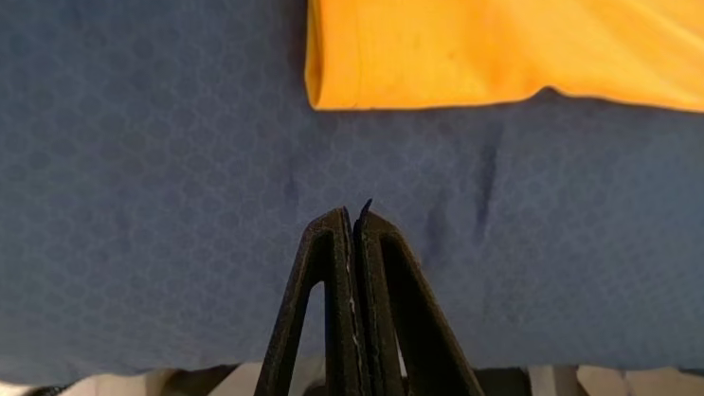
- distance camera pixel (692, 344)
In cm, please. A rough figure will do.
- It's 32 cm away.
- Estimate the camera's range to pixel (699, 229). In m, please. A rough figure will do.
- Approximately 0.27 m.
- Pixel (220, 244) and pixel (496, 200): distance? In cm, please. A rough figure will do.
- 10 cm
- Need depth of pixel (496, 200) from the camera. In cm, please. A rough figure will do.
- It's 22 cm away.
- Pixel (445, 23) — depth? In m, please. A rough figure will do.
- 0.19 m.
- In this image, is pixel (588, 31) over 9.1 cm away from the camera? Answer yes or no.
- yes
